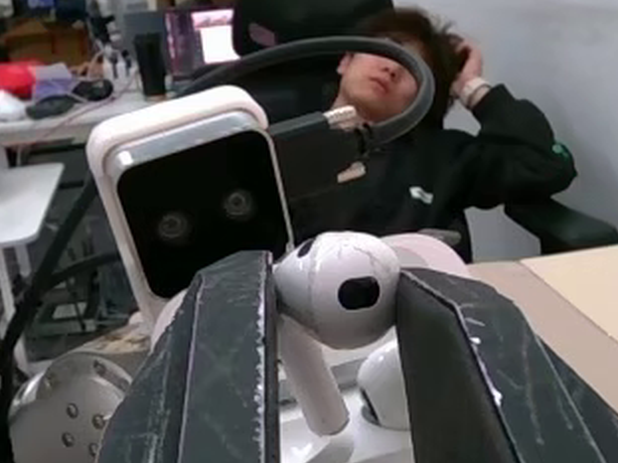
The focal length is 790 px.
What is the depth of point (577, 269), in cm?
74.8
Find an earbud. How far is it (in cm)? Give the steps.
Position in the image: (336, 281)
Endpoints: (336, 233), (336, 348)
Size in pixels = 348 - 233 = 115 px
True size ≈ 1.5 cm
Depth = focal length × true size / size in pixels = 790 × 1.5 / 115 = 10.3 cm
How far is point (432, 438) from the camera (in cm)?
8.2
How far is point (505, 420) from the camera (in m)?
0.065
